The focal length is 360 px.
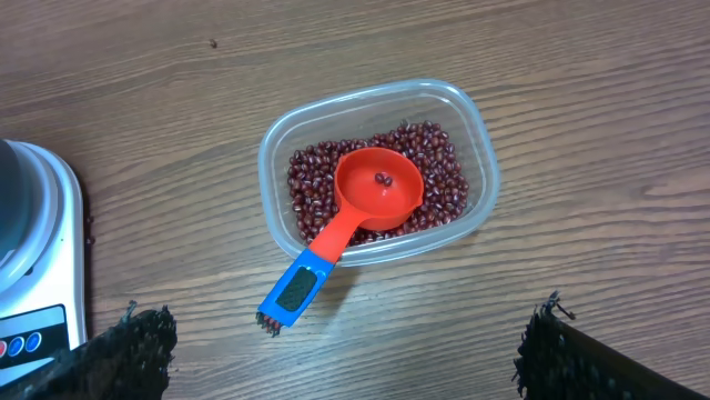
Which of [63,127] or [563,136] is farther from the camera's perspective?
[63,127]

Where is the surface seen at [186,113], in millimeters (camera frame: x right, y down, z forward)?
(-163, -83, 354)

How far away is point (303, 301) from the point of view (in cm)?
20.8

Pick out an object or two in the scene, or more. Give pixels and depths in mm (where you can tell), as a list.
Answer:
- clear tub (366, 99)
- red scoop (375, 191): 282 mm
- scale (40, 245): 292 mm

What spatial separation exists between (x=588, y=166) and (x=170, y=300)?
0.38 metres

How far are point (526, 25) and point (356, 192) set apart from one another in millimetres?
248

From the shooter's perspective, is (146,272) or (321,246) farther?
(146,272)

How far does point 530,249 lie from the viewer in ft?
0.96

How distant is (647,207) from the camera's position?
0.29m

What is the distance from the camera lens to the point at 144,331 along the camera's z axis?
0.267ft

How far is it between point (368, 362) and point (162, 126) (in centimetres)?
29.1

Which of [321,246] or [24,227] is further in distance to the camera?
[24,227]

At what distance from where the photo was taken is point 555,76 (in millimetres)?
334

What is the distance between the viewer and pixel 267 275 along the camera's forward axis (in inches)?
11.99

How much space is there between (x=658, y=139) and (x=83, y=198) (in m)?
0.52

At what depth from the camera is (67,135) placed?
35.8cm

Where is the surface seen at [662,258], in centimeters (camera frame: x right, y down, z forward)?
(24.7, 4.8, 28.4)

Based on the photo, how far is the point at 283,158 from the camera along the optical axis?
275 mm
